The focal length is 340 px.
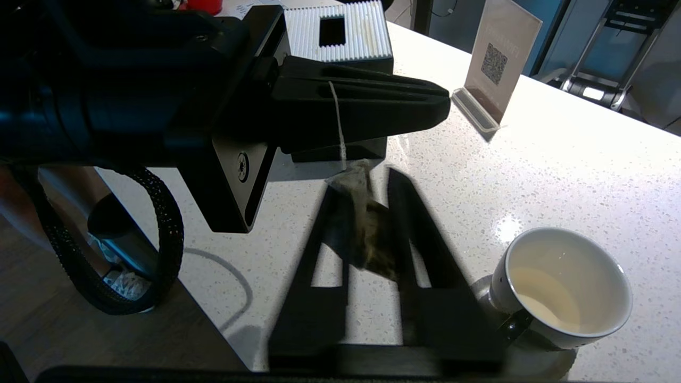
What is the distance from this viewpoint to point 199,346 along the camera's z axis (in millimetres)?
1103

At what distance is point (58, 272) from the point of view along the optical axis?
1.323m

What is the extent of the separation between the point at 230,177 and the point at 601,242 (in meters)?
0.432

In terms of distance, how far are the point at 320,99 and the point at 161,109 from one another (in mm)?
64

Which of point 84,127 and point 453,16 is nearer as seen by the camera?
point 84,127

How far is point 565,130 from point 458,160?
0.571 ft

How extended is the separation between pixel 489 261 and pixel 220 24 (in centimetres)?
35.5

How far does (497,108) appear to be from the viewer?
493 mm

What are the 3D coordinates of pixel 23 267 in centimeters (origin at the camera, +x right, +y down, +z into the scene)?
(-128.4, 29.0, 136.5)

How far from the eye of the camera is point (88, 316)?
1.212 m

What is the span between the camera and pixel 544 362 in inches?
12.31

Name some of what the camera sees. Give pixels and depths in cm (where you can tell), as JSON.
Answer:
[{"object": "QR sign stand", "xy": [499, 58], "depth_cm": 45.9}, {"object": "tea bag", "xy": [373, 233]}, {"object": "little pale water", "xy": [543, 305]}, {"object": "string", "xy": [336, 117]}, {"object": "cup", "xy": [563, 287], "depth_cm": 28.8}]

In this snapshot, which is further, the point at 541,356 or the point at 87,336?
the point at 87,336

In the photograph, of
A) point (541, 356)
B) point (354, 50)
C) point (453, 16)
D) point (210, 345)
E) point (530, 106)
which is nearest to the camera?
point (541, 356)

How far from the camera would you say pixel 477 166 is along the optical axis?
1.532ft

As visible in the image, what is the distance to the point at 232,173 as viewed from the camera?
0.125 metres

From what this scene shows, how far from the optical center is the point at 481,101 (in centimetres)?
52.4

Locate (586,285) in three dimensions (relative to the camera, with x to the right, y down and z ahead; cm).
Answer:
(19.9, 7.3, 27.5)
